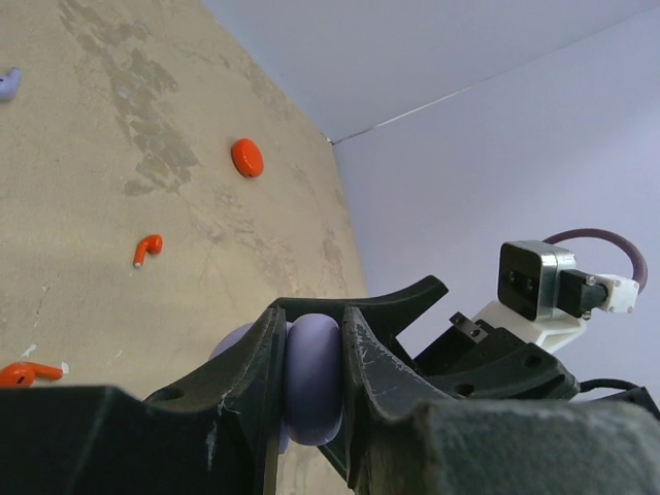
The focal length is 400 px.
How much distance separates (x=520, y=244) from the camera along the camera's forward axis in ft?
0.795

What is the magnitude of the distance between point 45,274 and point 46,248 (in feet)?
0.056

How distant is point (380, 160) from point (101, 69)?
65.9 cm

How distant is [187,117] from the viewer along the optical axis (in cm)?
42.2

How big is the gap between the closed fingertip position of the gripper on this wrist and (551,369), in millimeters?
103

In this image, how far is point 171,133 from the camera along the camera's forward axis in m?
0.389

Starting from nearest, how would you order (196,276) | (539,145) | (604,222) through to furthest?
(196,276) < (604,222) < (539,145)

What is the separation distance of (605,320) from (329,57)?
66.2 cm

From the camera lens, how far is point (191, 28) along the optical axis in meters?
0.488

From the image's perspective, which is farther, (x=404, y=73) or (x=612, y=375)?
(x=404, y=73)

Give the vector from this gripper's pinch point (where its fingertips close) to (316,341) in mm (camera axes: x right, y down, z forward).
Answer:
(2, 5, -18)

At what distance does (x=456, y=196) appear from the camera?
827mm

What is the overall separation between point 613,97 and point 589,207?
0.227m

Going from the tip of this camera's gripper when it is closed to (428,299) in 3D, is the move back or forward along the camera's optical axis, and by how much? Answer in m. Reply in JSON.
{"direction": "forward", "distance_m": 0.127}

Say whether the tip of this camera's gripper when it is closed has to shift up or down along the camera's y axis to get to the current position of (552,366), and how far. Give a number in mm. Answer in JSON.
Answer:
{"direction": "down", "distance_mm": 24}

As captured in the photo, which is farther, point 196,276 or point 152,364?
point 196,276

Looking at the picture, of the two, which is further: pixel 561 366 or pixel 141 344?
pixel 141 344

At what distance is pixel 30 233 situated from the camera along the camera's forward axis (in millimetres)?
235

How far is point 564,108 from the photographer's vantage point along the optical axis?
2.586 feet

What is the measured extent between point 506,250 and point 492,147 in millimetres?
650

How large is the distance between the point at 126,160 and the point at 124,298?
0.117 meters

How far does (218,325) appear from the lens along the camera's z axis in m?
0.368

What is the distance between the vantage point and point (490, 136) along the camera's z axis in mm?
831

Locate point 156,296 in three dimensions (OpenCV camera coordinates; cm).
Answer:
(-13.9, 3.5, 31.0)

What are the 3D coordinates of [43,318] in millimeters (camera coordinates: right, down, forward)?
(-168, 39, 228)

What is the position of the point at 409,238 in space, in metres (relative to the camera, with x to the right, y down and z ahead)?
(0.157, -0.026, 0.843)

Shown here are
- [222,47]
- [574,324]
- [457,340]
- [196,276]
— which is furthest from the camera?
[222,47]
